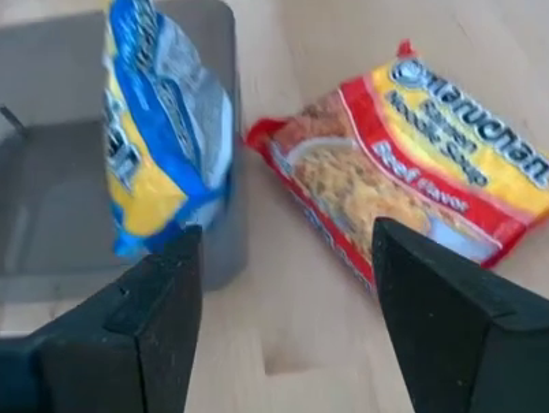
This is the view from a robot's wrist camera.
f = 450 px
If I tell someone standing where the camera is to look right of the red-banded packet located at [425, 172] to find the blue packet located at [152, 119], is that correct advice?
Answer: no
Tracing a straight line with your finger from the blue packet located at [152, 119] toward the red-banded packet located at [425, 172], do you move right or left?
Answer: right
